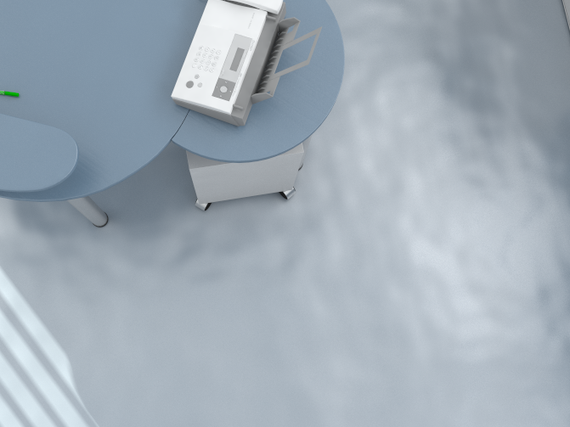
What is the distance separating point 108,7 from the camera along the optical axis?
2.19 m

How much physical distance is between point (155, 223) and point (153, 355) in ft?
1.61

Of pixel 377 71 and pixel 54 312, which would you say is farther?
pixel 377 71

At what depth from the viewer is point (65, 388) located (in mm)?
2716

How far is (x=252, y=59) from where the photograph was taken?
211cm

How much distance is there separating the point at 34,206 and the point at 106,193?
0.88 feet

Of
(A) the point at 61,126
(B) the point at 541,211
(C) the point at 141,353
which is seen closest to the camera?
(A) the point at 61,126

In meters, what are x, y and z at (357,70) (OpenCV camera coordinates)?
(0.29, -0.56, 3.00)

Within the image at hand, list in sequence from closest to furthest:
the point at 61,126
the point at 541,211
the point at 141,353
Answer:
1. the point at 61,126
2. the point at 141,353
3. the point at 541,211

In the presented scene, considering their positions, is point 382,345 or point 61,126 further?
point 382,345

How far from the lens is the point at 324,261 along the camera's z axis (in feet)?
9.37

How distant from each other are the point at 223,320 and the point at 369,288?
562mm

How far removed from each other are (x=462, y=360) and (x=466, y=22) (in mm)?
1352

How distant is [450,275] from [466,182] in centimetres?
38

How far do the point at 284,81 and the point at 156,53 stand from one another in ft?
1.21

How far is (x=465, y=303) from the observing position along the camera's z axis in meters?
2.86

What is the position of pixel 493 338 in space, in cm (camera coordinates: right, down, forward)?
(80, 48, 284)

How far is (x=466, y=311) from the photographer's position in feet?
9.36

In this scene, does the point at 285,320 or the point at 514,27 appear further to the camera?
the point at 514,27

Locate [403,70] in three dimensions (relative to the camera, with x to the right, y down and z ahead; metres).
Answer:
(0.47, -0.57, 3.02)

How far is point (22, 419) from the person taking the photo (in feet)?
8.82

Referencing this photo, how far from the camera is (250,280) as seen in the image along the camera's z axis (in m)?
2.83

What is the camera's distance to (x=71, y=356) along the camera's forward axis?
8.99ft
